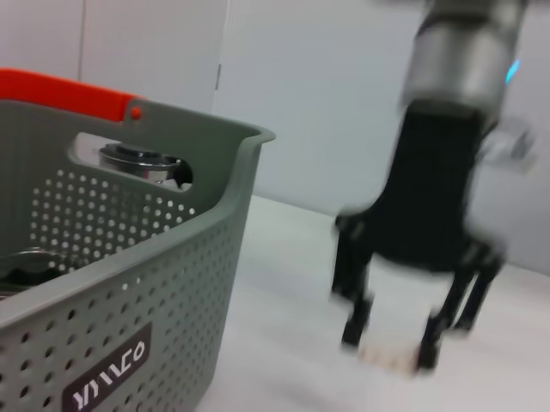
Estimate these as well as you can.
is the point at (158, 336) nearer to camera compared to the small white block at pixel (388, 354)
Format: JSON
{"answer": true}

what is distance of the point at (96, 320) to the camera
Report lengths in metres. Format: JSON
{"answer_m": 0.200}

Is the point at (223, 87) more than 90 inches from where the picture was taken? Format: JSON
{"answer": false}

